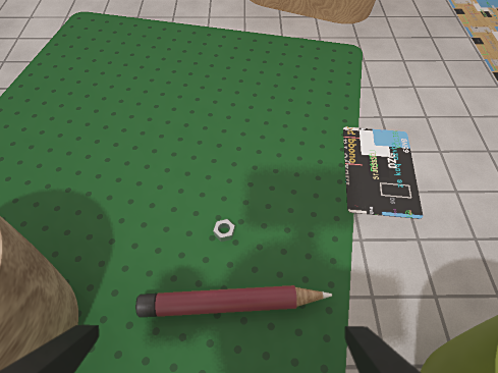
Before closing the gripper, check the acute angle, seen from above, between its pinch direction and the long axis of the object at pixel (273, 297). 4°
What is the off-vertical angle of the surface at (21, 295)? 2°
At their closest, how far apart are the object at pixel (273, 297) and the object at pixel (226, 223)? 1.4 inches
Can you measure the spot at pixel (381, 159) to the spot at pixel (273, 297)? 5.8 inches
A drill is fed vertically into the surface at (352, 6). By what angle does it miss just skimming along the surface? 0°
